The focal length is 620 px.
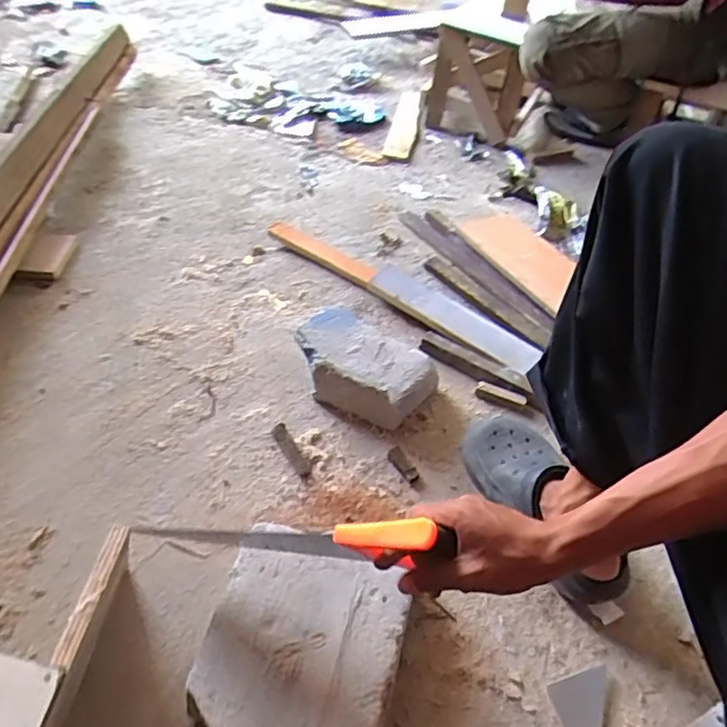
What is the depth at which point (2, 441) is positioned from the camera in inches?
33.98

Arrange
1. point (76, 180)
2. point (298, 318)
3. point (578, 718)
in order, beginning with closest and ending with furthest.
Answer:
point (578, 718)
point (298, 318)
point (76, 180)

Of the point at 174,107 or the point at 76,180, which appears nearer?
the point at 76,180

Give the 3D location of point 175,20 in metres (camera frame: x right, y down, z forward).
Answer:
(-0.658, -1.200, 2.179)

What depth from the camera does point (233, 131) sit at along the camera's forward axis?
1.581 meters

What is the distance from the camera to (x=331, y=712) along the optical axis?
60.0 cm

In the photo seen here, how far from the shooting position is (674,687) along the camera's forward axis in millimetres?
695

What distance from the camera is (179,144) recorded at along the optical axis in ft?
4.855

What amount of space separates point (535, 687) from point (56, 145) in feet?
4.226

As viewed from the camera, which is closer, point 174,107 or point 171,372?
point 171,372

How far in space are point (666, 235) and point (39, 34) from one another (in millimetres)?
1968

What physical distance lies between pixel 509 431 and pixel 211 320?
1.733 feet

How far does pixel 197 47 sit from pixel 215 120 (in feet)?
2.219

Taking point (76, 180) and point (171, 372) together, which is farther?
point (76, 180)

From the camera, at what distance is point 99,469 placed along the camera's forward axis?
84.1 centimetres

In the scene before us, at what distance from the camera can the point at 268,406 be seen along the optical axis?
93.9 cm

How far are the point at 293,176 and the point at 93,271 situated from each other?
0.524m

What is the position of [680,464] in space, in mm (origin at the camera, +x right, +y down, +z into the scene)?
(229, 73, 451)

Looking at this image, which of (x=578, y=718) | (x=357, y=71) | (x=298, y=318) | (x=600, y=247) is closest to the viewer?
(x=600, y=247)

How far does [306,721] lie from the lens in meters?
0.593

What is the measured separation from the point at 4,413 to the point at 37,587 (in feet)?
0.909

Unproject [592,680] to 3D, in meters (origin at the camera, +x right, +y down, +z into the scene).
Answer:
(0.256, 0.354, 0.696)

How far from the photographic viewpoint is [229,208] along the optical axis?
1315 millimetres
